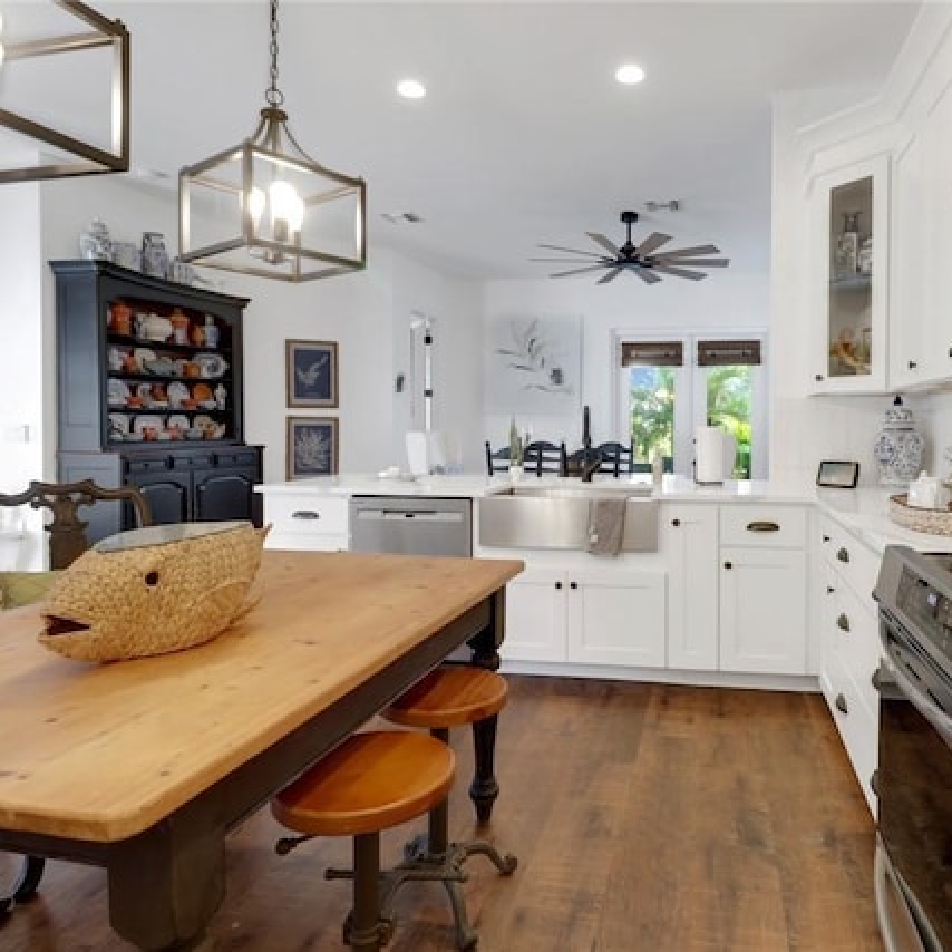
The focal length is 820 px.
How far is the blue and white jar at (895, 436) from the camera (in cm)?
358.1
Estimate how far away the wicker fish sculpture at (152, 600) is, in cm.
132.3
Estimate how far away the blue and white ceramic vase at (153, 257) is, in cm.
556.2
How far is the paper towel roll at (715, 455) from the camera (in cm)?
382.8
